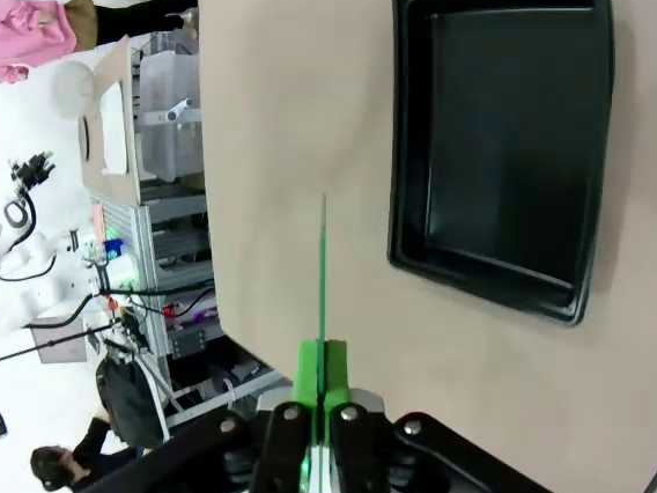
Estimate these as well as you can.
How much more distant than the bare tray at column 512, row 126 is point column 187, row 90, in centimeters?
137.0 cm.
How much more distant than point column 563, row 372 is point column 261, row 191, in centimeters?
21.7 cm.
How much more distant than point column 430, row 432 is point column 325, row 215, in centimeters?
27.3 cm.
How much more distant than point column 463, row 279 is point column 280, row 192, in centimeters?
17.3 cm.
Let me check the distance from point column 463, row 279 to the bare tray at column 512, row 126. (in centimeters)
10.0 cm.
